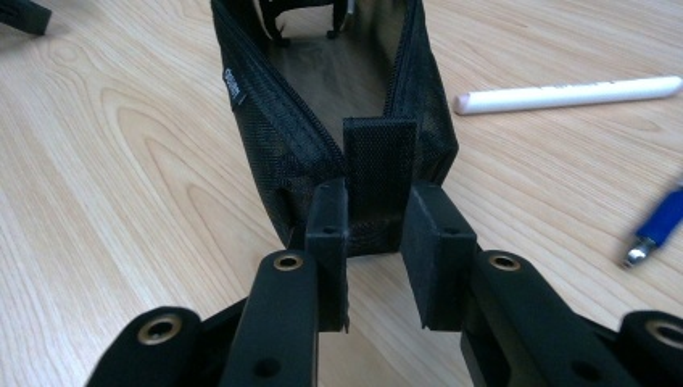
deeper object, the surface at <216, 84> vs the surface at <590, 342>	The surface at <216, 84>
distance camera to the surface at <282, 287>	0.064 m
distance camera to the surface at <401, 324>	0.138 m
